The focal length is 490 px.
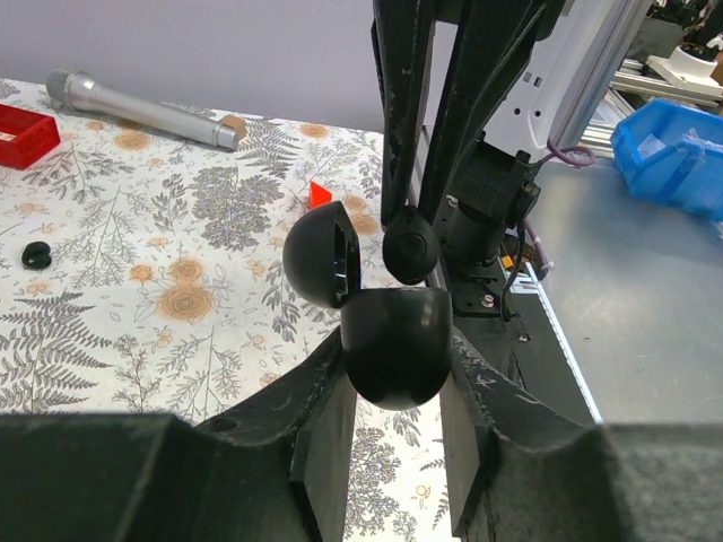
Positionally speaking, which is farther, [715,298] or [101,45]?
[101,45]

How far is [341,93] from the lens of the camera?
746 mm

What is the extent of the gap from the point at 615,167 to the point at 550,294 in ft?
1.328

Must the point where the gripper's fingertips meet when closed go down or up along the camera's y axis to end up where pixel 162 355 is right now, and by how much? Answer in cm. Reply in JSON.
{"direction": "down", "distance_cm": 4.9}

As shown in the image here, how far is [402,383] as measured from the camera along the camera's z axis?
3.79 inches

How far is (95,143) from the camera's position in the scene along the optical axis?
60.6 cm

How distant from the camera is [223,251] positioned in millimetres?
509

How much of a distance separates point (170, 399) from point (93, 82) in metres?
0.449

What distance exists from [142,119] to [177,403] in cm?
40.7

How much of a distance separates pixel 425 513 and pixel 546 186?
1.751 feet

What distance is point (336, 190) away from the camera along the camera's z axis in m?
0.620

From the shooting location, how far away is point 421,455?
0.379 meters

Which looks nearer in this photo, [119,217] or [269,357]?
[269,357]

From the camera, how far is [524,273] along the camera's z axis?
1.841 ft

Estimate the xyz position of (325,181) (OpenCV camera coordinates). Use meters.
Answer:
(-0.044, -0.115, 0.630)

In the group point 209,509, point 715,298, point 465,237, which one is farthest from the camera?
point 715,298

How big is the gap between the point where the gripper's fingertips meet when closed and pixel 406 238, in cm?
3.3

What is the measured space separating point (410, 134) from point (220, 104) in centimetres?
68.3

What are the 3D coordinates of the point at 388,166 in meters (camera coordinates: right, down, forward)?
(0.008, -0.029, 0.135)

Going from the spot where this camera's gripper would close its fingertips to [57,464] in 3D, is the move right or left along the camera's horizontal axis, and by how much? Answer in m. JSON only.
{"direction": "left", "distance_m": 0.032}

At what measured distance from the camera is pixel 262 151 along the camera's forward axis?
0.653m

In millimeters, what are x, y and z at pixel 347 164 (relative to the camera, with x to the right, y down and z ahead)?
(-17, -146, 669)

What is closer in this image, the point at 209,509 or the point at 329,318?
the point at 209,509

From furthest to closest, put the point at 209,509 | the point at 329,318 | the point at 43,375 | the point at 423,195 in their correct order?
the point at 329,318, the point at 43,375, the point at 423,195, the point at 209,509

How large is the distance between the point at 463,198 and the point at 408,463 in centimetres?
26.1

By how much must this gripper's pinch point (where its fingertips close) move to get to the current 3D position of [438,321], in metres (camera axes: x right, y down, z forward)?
(0.005, -0.010, -0.050)

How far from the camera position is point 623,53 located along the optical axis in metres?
0.698
